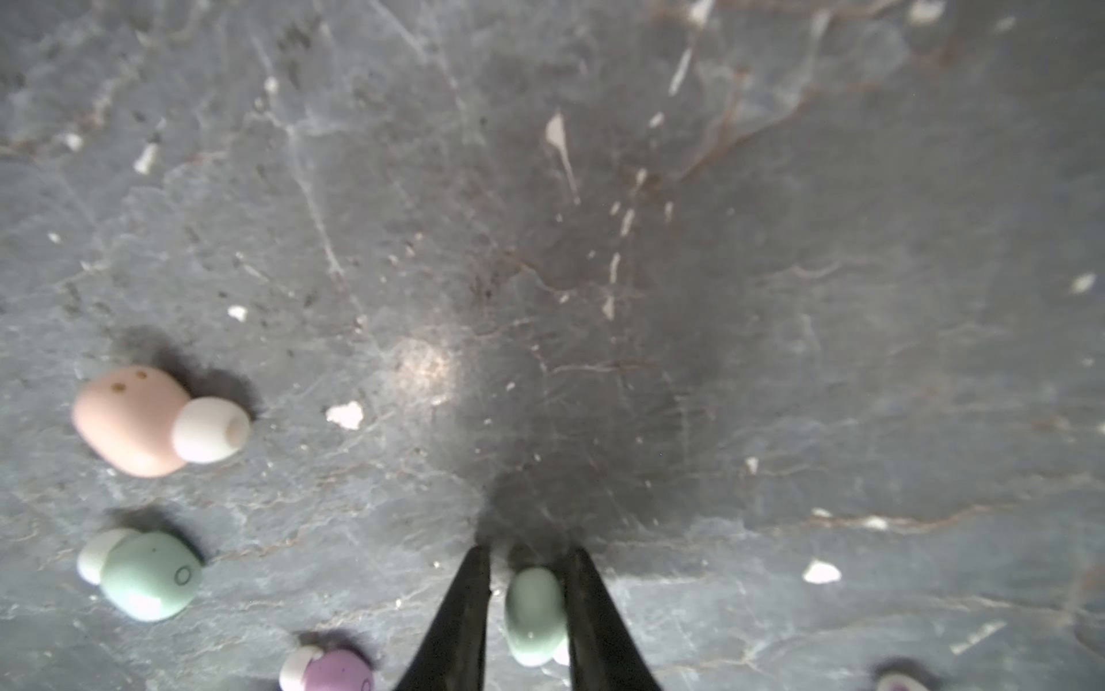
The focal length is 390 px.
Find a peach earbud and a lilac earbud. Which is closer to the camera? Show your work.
Peach earbud: at (140, 421), depth ≈ 7.2 cm
Lilac earbud: at (312, 670), depth ≈ 11.4 cm
Compare the depths: 7.2 < 11.4
Answer: peach earbud
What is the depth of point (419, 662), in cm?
6.1
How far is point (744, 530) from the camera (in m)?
0.086
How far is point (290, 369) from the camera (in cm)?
7.8
